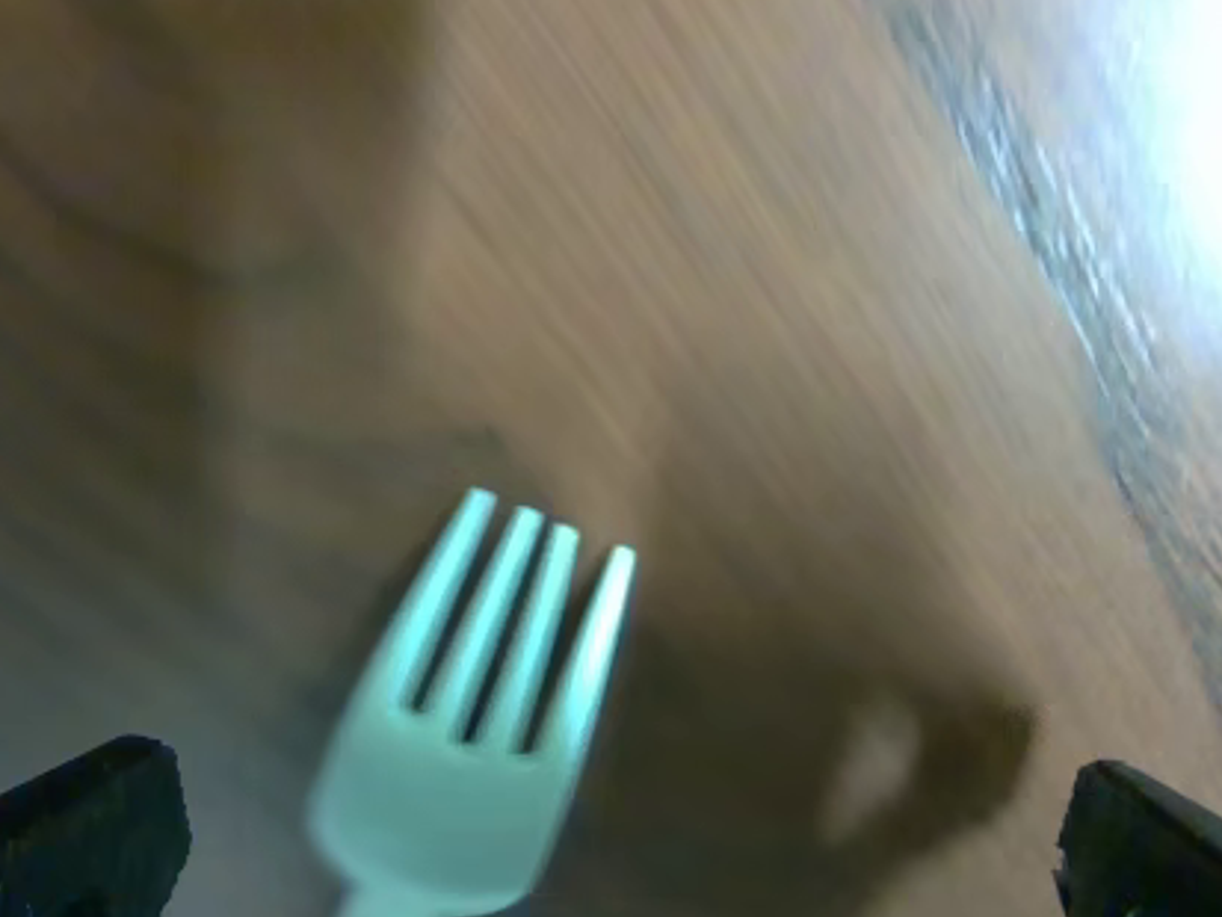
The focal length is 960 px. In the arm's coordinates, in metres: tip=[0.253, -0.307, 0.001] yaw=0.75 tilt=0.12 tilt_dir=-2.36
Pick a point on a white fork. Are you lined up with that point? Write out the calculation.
White fork: pixel (436, 806)
Spot straight below the gripper: (628, 740)
Error right in the picture ≈ -0.019 m
Error up in the picture ≈ -0.003 m
Picture right, in the arm's axes = (cos(yaw), sin(yaw)) = (cos(0.75), sin(0.75)) = (0.732, 0.682)
Picture up, in the arm's axes = (-sin(yaw), cos(yaw)) = (-0.682, 0.732)
Move = error right × picture right + error up × picture up = -0.019 × (0.732, 0.682) + (-0.003) × (-0.682, 0.732) = (-0.012, -0.015) m
New position = tip + move = (0.253, -0.307) + (-0.012, -0.015) = (0.241, -0.322) m
Distance to move = √((-0.012)² + (-0.015)²) = 0.019 m
Lined up (within 0.02 m)? 0.019 < 0.02, so yes
